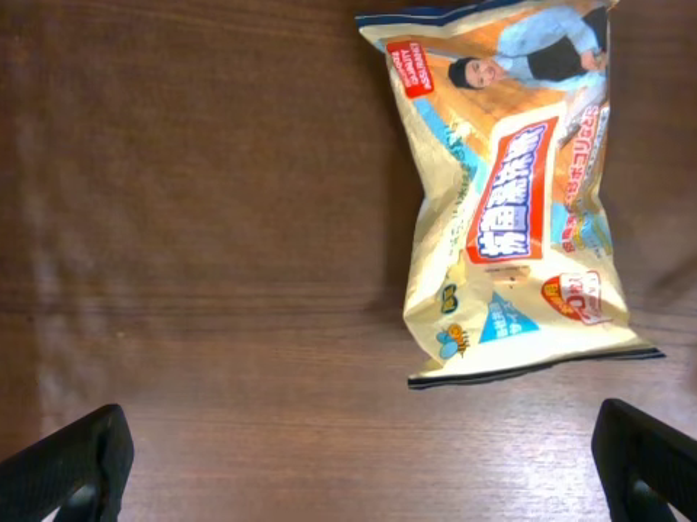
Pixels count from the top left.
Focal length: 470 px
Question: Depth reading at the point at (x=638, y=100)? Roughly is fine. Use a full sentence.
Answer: From the lens, the point at (x=638, y=100) is about 0.27 meters away.

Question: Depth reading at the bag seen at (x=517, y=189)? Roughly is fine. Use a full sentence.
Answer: From the lens, the bag seen at (x=517, y=189) is about 0.24 meters away.

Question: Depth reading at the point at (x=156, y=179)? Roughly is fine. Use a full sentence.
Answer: From the lens, the point at (x=156, y=179) is about 0.27 meters away.

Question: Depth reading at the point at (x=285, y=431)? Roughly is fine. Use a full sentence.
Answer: From the lens, the point at (x=285, y=431) is about 0.30 meters away.

